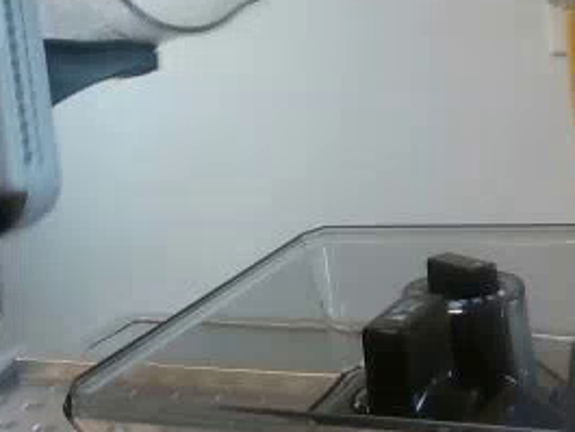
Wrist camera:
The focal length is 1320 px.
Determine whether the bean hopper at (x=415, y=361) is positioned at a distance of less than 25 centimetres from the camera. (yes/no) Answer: no
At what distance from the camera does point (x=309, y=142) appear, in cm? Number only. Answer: 121.6
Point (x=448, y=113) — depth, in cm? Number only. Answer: 116.4
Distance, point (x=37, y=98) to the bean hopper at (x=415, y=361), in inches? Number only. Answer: 5.2
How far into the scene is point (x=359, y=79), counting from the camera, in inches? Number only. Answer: 46.7
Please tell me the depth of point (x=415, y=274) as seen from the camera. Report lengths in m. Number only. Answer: 0.447
